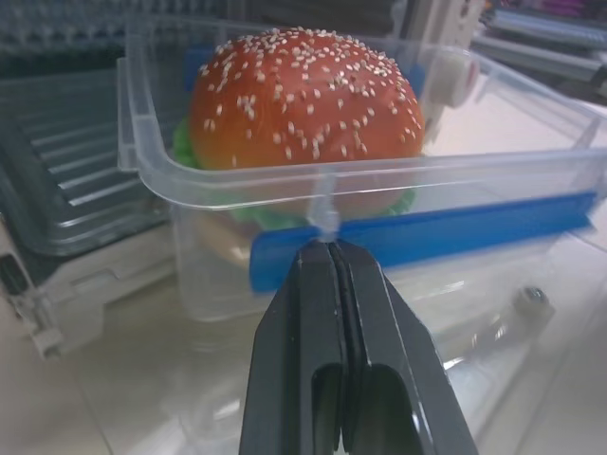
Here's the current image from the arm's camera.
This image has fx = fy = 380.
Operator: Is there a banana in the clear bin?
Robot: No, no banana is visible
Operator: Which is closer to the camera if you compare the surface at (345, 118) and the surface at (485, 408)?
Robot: the surface at (345, 118)
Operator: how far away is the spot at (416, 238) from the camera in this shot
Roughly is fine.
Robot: 0.13 metres
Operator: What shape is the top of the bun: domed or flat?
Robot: Domed
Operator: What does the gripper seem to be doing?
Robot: Moving a clear plastic bin
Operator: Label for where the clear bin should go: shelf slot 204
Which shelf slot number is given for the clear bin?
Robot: Slot 204
